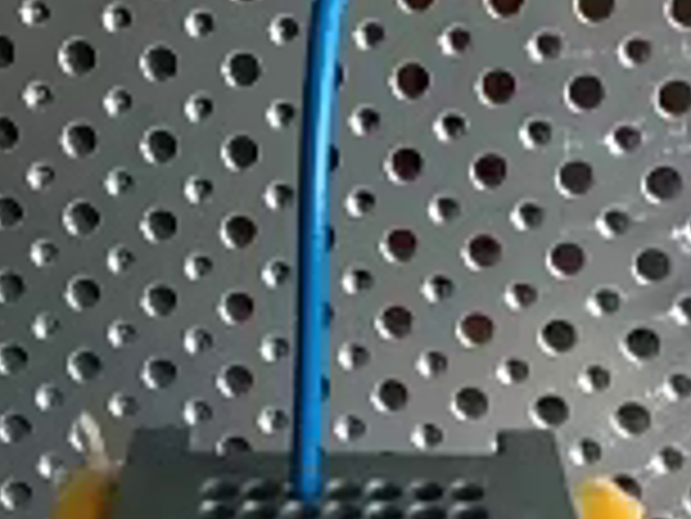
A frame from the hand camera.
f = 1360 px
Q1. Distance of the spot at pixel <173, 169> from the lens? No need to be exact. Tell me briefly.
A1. Looks like 332 millimeters.

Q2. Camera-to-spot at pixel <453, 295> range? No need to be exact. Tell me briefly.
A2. Looks like 333 millimeters.

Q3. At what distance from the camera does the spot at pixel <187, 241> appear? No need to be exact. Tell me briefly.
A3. Estimated at 337 millimeters.

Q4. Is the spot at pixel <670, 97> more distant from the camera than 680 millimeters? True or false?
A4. False.

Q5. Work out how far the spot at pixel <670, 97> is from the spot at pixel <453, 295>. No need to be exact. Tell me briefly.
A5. 69 millimeters or so.

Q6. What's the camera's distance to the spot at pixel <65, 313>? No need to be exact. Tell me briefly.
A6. It's roughly 348 millimeters from the lens.

